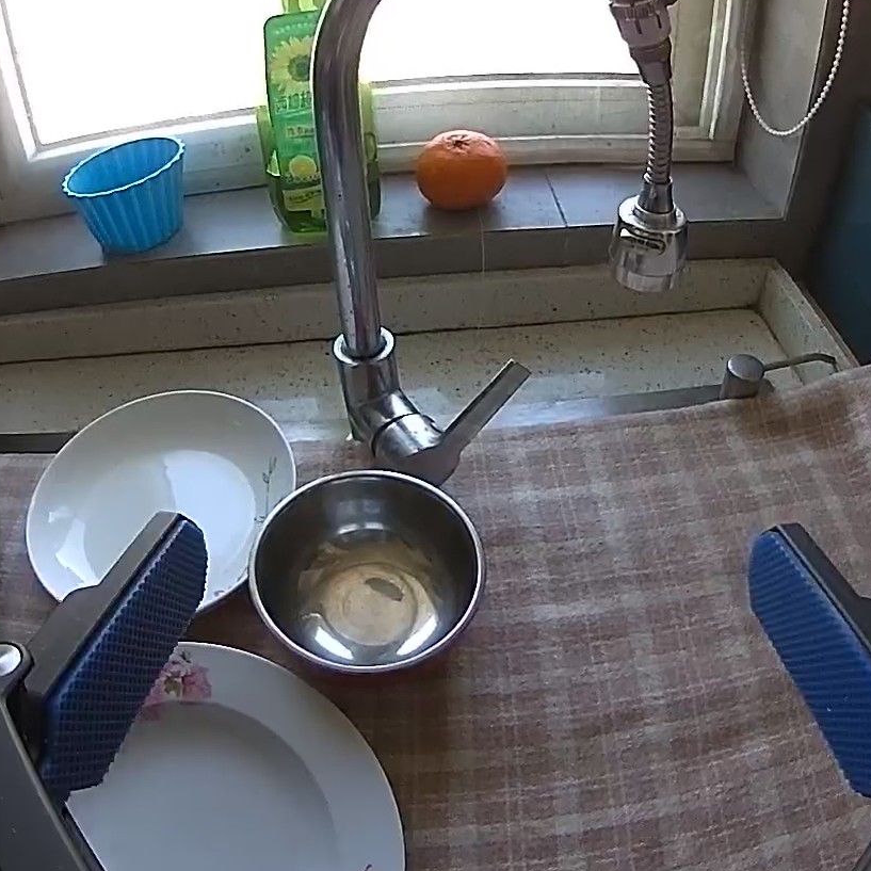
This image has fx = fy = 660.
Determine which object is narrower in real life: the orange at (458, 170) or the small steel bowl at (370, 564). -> orange
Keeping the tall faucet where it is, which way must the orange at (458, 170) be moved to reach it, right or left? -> right
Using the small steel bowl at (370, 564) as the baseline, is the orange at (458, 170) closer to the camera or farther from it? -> farther
